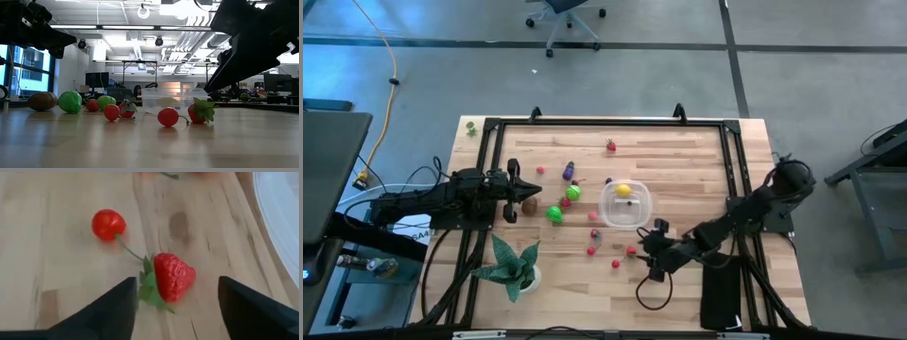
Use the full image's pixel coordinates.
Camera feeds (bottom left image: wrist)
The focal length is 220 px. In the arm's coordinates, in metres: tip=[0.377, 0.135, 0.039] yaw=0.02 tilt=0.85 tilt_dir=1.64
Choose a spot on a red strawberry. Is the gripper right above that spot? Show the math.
Red strawberry: pixel (171, 276)
Where the gripper would land: (176, 302)
Error right in the picture ~ -0.003 m
Error up in the picture ~ 0.013 m
Picture right, in the arm's axes = (cos(yaw), sin(yaw)) = (cos(0.02), sin(0.02)) = (1.000, 0.020)
Picture up, in the arm's axes = (-sin(yaw), cos(yaw)) = (-0.020, 1.000)
Move = error right * picture right + error up * picture up = -0.003 * (1.000, 0.020) + 0.013 * (-0.020, 1.000) = (-0.003, 0.013) m
Target = tip + move = (0.377, 0.135) + (-0.003, 0.013) = (0.374, 0.148) m
Length of the move = sqrt((-0.003)**2 + 0.013**2) = 0.013 m
Lined up (within 0.02 m)? 0.013 < 0.02, so yes
